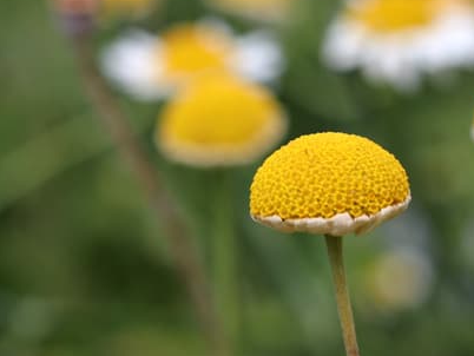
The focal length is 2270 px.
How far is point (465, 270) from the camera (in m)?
0.38
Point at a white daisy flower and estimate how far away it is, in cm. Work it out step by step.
Pixel: (188, 57)
Edges: (100, 66), (280, 50)
Apparent span = √((280 - 100)² + (66 - 50)²) = 181 px
True span ≈ 3.0 cm
Depth = focal length × true span / apparent span = 2270 × 3.0 / 181 = 37.6 cm
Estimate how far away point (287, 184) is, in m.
0.20
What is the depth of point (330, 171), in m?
0.20
